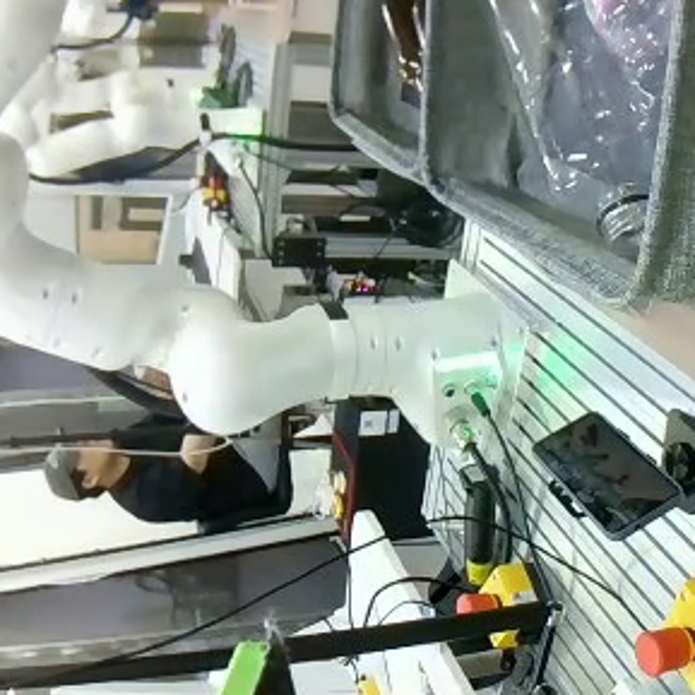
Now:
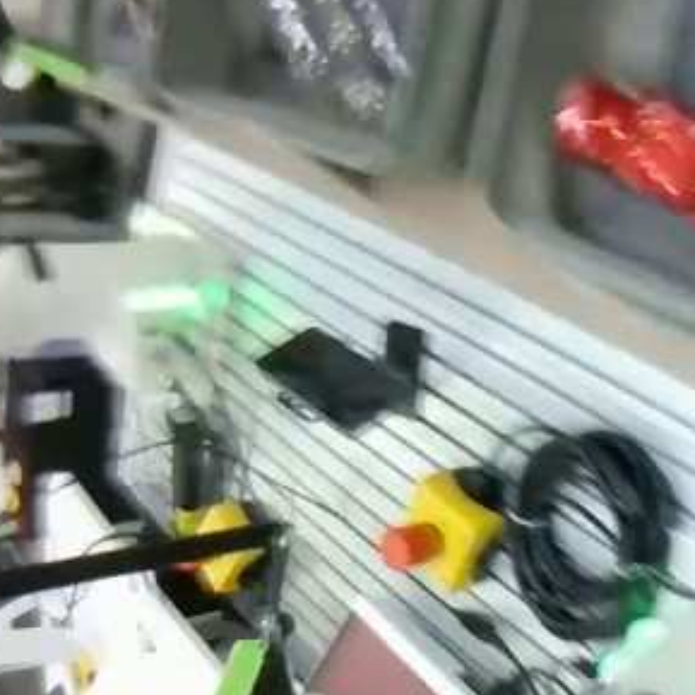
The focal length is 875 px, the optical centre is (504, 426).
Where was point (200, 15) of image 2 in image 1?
[468, 103]
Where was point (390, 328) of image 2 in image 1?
[676, 418]
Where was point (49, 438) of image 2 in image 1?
[371, 460]
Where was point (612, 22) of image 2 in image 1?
out of view
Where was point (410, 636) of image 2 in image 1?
out of view
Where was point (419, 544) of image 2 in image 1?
[672, 650]
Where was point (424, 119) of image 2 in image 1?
[667, 251]
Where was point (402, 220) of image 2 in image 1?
[664, 337]
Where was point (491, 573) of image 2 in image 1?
out of view
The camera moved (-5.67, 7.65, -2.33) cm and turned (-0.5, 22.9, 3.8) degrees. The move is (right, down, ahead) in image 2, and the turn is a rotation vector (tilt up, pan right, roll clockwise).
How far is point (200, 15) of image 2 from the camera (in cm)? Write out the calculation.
Match in image 1: (468, 103)
Lens distortion: too large to triangulate
Depth by eye ≈ 61.6 cm
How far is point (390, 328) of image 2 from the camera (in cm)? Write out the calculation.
Match in image 1: (676, 418)
Lens distortion: small
Without the rotation = (676, 418) rotated by (0.5, -22.9, -3.8) degrees = (321, 411)
Disparity in y = 411 - 328 = 83 px
Pixels from centre = 411 - 426 = -15 px
Depth = (focal length · move down - pixels from centre · move ahead) / disparity = (875 · 7.65 - (-15) · (-2.33)) / 83 = (6693.75 - 34.95) / 83 = 6658.8 / 83 = 80.2 cm
